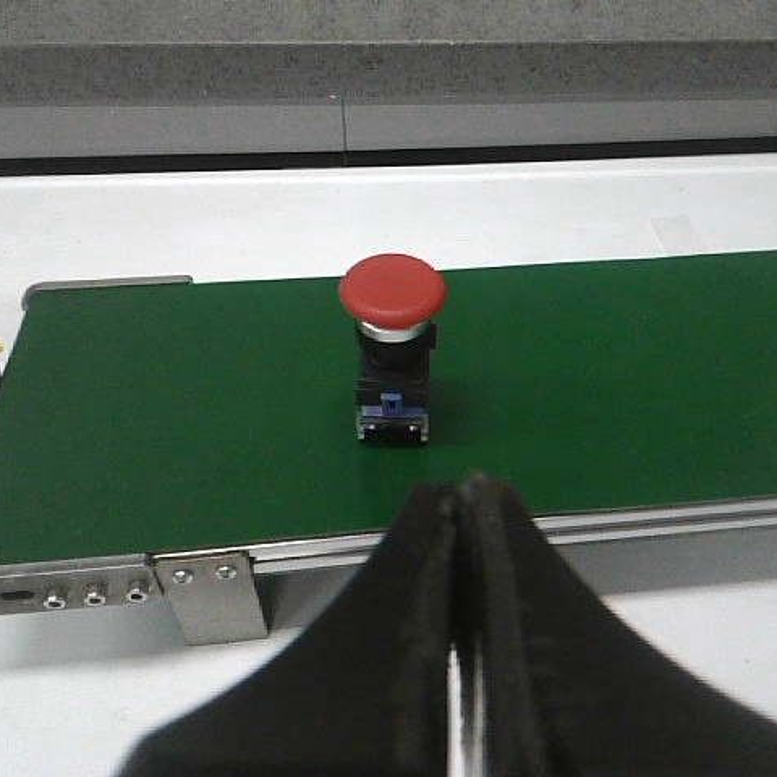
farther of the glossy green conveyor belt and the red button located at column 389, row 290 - the glossy green conveyor belt
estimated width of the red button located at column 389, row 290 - 3.8cm
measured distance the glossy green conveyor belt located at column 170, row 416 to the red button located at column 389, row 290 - 11.9cm
